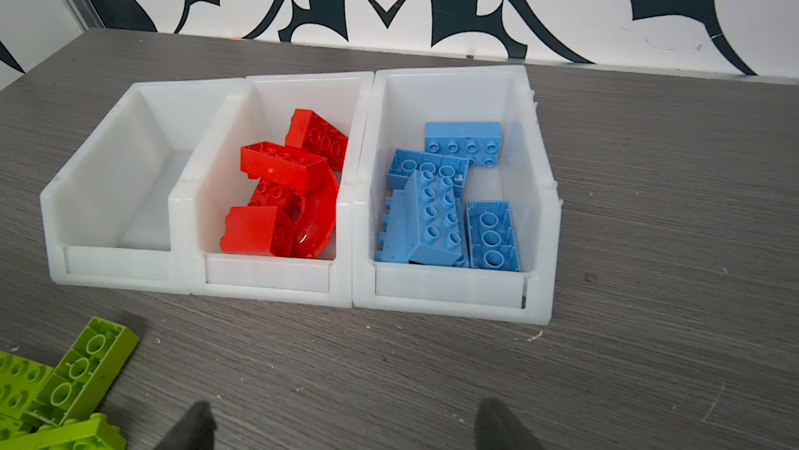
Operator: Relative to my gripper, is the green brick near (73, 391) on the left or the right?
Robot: Left.
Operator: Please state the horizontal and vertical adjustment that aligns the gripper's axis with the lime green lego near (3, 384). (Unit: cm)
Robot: 23.6 cm left and 14.2 cm down.
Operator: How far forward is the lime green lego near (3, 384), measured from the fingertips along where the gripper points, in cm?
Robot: Around 12.5 cm.
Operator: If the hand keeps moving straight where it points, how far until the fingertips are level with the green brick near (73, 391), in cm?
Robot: Around 11.4 cm.
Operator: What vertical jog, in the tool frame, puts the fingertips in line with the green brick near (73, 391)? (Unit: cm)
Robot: 13.5 cm down.
